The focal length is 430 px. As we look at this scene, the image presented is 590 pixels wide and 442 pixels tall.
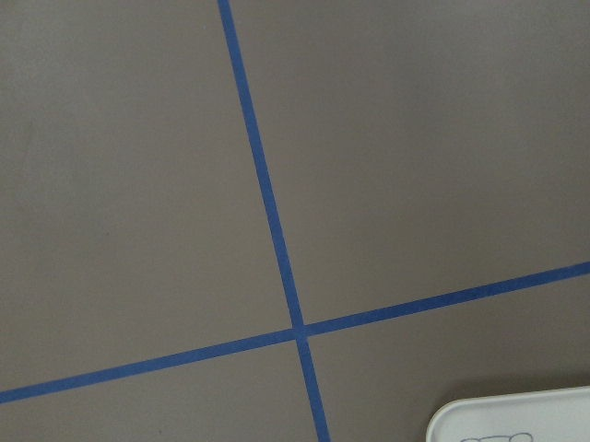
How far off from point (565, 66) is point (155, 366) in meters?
0.436

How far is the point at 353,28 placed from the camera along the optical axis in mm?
375

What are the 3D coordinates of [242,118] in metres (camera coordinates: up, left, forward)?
(0.092, 0.046, 0.374)

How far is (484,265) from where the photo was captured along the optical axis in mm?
361

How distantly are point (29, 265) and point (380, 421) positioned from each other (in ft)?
1.078

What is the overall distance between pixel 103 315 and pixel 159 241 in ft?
0.259

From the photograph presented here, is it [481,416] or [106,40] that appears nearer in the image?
[481,416]

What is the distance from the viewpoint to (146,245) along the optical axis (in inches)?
14.58

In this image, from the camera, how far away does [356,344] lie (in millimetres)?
360

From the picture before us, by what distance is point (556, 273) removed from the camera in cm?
35.8

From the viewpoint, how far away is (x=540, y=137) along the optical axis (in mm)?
365

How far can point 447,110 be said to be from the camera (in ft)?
1.210

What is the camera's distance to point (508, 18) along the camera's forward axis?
14.63 inches

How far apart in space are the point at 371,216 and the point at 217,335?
16.6 cm

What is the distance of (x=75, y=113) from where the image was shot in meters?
0.378

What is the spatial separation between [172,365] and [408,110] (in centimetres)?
29.7

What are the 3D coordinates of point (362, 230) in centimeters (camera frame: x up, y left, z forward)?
(-0.6, -5.7, 36.6)

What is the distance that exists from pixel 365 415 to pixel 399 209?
17.5 cm

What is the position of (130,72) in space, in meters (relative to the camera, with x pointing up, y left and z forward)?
(0.134, 0.146, 0.379)

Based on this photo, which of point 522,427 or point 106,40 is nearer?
point 522,427
